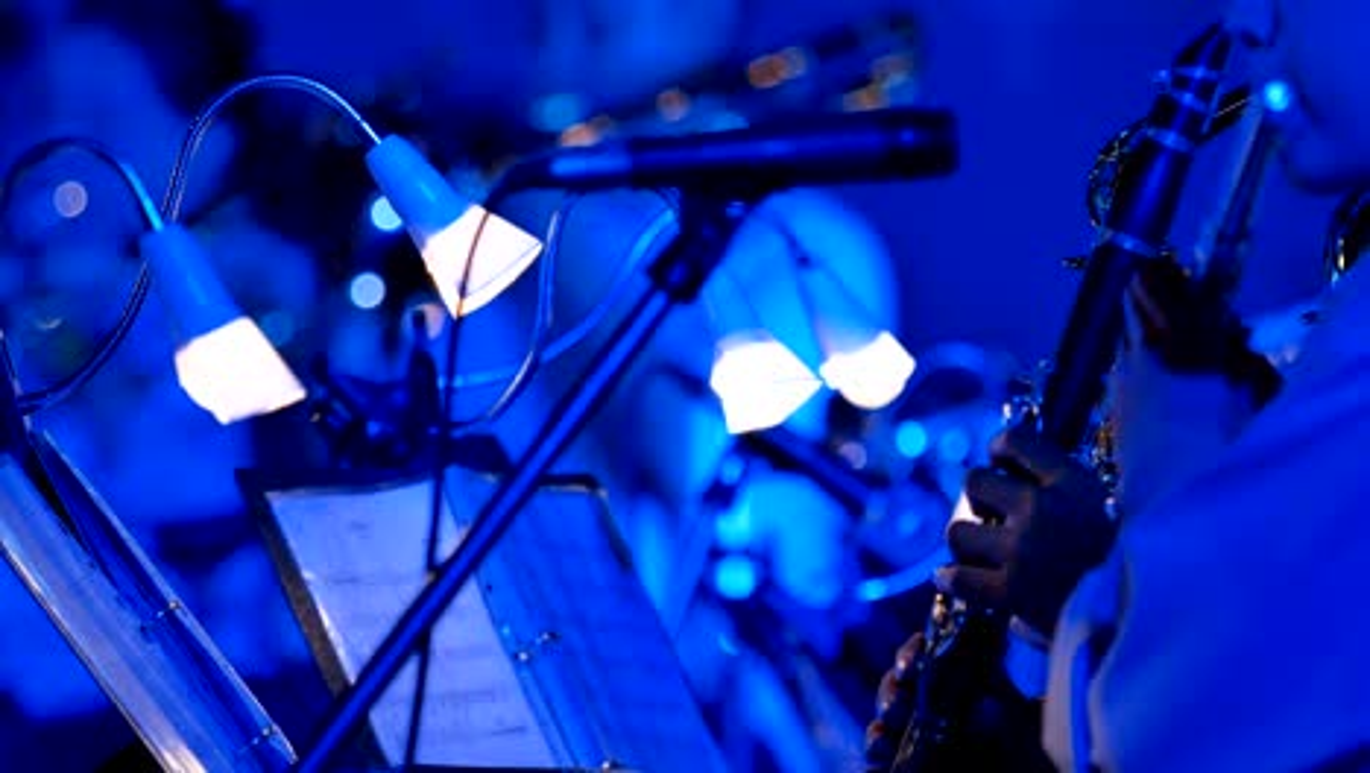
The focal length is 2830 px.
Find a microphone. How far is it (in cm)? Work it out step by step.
Location: (756, 156)
Edge pixels: (504, 174), (955, 139)
Apparent size = sqrt((955 - 504)^2 + (174 - 139)^2) = 452 px
Real size: about 20.0 cm
Distance = focal length * real size / apparent size = 2830 * 20.0 / 452 = 125.2 cm
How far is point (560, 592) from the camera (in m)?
1.595
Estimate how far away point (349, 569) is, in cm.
156.1
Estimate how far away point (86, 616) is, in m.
1.464
